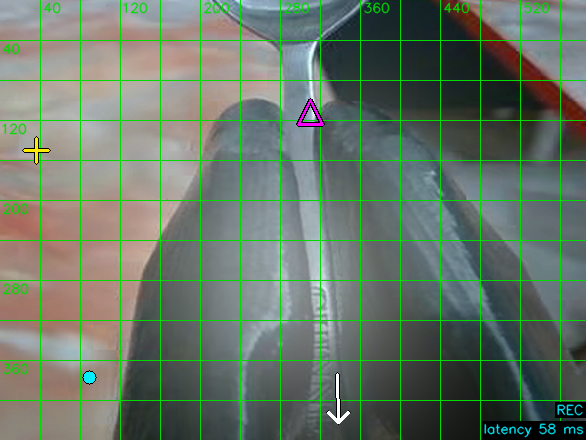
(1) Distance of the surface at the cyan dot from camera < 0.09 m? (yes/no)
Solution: No.
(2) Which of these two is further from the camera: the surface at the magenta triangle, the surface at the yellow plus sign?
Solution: surface at the yellow plus sign
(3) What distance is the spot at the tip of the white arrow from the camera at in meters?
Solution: 0.071
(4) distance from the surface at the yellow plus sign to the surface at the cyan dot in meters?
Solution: 0.147
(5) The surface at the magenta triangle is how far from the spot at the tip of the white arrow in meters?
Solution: 0.051
